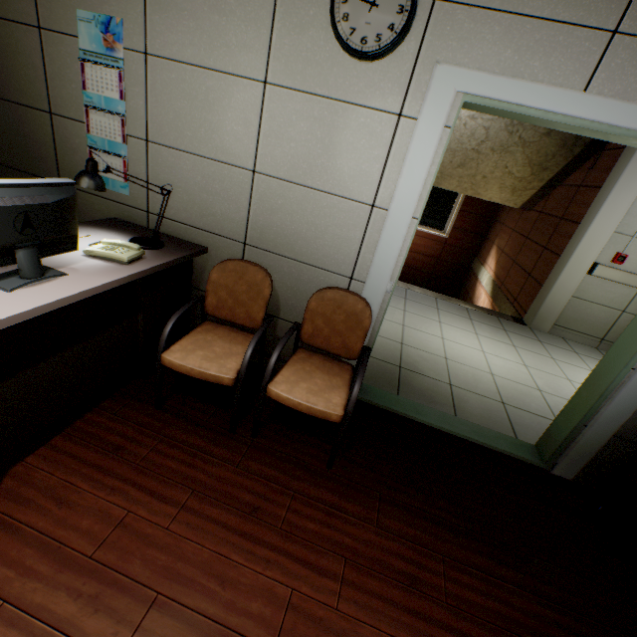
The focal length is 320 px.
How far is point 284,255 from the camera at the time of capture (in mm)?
2268

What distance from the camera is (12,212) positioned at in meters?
1.25

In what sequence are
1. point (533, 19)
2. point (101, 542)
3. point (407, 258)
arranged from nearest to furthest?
point (101, 542)
point (533, 19)
point (407, 258)

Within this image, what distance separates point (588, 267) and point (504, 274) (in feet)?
7.74

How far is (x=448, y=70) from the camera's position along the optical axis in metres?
1.61

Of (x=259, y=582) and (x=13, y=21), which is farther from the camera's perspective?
(x=13, y=21)

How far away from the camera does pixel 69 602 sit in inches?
47.1

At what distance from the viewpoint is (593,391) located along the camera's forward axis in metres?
2.13

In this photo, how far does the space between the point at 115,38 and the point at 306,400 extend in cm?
252

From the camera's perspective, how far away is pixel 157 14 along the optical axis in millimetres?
1881

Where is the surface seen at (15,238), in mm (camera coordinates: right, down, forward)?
(-1237, -327, 1300)

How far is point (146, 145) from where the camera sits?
7.29ft

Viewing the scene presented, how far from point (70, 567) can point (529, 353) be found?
4753 millimetres

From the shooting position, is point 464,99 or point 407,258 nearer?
point 464,99

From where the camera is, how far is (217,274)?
2.14 metres

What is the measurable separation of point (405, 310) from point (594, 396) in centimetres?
256

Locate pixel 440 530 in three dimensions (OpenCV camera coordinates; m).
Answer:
(0.68, 1.18, 1.77)

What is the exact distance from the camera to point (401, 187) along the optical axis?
73.9 inches

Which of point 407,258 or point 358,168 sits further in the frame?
point 407,258

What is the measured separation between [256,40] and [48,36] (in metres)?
1.49

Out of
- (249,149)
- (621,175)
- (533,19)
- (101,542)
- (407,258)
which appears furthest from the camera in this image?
(407,258)

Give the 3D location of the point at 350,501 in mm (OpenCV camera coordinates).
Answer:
(183, 1035, 1806)

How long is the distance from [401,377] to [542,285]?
3.59 meters
